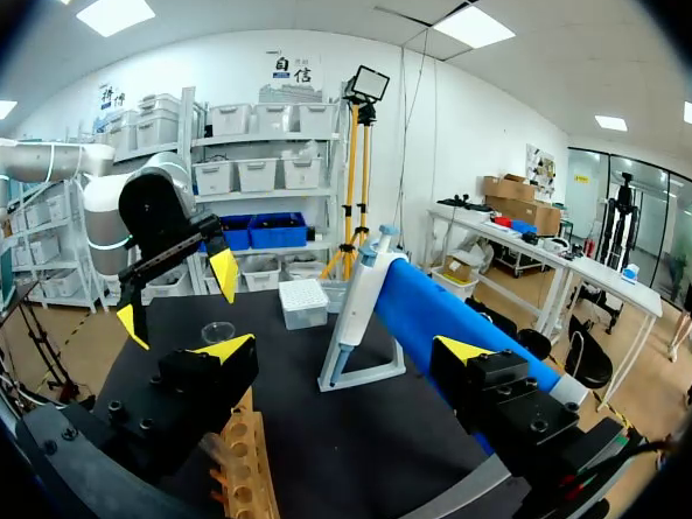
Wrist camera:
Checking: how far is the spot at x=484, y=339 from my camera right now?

It's 0.14 metres away.

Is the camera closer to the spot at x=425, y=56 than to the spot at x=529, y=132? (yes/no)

Yes.

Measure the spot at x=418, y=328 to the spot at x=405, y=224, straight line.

It comes to 2.62 metres.

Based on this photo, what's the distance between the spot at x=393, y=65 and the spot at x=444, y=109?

roughly 0.79 metres

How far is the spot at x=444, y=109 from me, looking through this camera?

Around 2.34 metres.

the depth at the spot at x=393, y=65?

It's roughly 2.00 metres from the lens.

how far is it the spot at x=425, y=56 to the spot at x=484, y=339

The distance is about 3.18 metres.

